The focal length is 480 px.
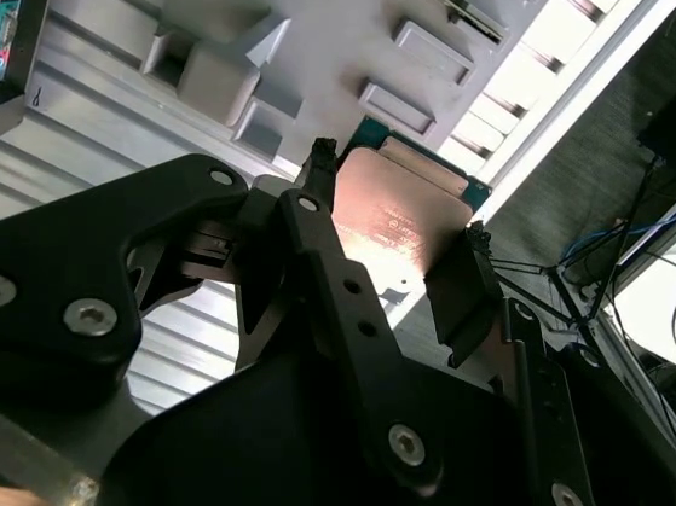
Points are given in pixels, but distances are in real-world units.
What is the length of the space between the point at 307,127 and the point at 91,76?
0.165 metres

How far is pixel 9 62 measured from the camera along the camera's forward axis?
0.337 metres

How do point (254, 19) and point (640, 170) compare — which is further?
point (640, 170)

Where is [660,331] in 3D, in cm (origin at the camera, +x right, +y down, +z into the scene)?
(97.0, 23.7, 139.9)

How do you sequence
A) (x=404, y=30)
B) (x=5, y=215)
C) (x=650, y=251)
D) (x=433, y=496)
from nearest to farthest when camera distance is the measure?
(x=433, y=496), (x=404, y=30), (x=5, y=215), (x=650, y=251)

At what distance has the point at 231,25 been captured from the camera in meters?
0.327

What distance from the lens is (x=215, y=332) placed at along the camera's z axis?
496 millimetres

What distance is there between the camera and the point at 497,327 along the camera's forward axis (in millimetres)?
113

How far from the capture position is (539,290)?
1396mm

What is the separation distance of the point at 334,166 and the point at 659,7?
314mm

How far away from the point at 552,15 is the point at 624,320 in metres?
1.323

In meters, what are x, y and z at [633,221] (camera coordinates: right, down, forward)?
(0.831, -0.088, 1.310)

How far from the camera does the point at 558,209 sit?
1.350 metres

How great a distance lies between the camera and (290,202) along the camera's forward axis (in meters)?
0.104

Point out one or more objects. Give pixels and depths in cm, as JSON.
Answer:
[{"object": "grey tray", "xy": [272, 16], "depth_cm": 31.2}, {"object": "cpu", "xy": [400, 231], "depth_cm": 14.7}]

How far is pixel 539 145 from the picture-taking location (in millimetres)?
368

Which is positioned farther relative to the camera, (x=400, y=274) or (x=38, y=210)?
(x=400, y=274)

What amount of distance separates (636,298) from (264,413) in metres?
1.537
